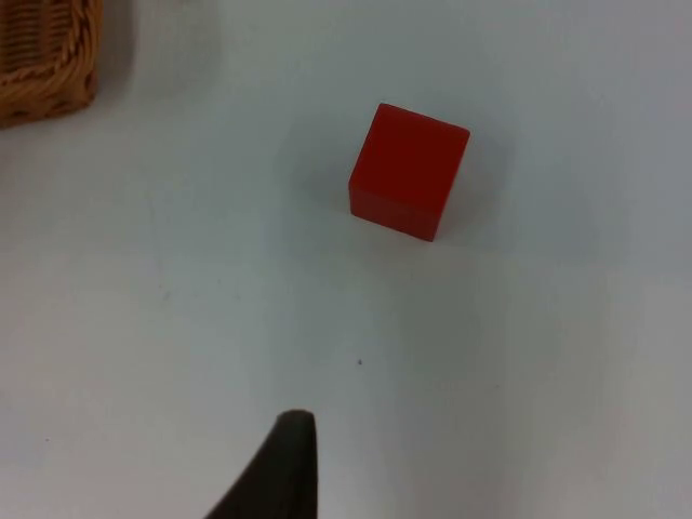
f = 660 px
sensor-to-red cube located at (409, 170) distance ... 33.0 cm
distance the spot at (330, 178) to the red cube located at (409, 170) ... 6.7 cm
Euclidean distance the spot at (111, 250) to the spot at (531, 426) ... 24.8 cm
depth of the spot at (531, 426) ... 34.2 cm
